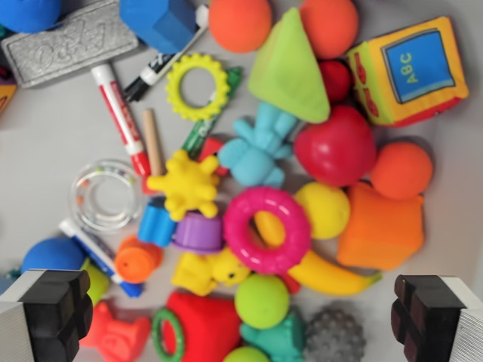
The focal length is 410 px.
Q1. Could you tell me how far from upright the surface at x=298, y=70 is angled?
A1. ~85 deg

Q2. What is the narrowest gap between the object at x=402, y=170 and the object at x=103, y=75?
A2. ~0.221 m

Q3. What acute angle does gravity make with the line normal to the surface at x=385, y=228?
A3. ~31 deg

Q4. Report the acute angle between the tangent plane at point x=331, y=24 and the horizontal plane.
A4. ~9 deg

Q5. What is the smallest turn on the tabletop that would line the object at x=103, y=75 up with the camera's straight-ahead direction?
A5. ~20 deg

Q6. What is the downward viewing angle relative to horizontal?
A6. ~75 deg

